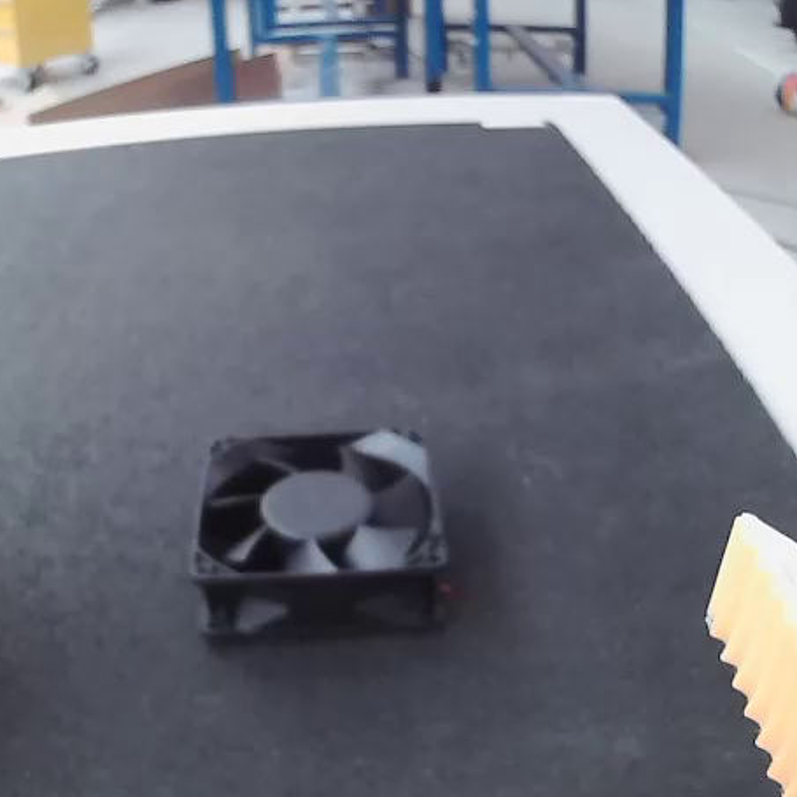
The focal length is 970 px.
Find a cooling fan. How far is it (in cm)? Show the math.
Location: (319, 526)
Endpoints: (197, 537), (442, 527)
Size in pixels = sqrt((442 - 197)^2 + (537 - 527)^2) = 245 px
Real size: about 9.2 cm
Depth = focal length * real size / size in pixels = 970 * 9.2 / 245 = 36.4 cm
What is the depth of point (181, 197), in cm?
78.3
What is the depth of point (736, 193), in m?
3.103
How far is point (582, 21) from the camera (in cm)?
425.3
